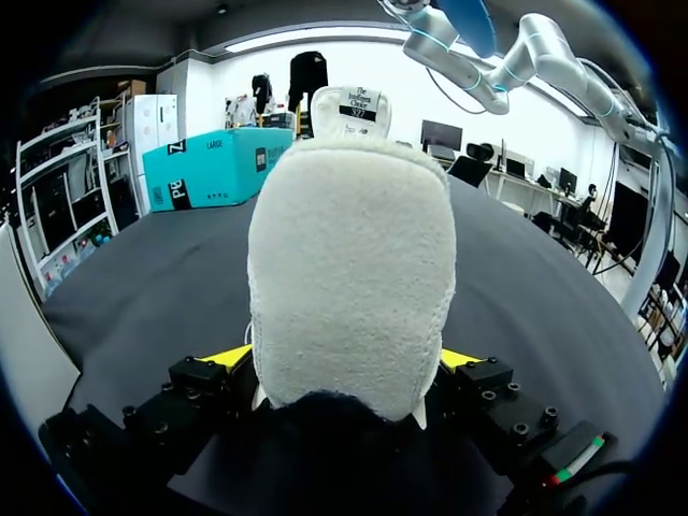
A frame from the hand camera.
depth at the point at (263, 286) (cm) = 6
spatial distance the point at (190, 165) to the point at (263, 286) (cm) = 47
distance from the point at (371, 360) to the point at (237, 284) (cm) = 17
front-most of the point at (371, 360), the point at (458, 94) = point at (371, 360)
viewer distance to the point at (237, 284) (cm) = 19
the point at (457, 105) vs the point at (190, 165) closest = point at (190, 165)
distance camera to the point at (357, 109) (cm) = 14
